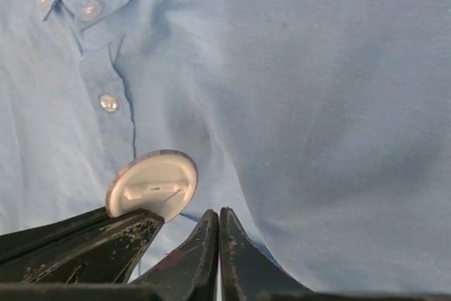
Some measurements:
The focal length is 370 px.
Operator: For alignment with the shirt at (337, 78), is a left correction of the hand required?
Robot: No.
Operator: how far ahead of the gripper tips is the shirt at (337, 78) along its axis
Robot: Approx. 34 mm.
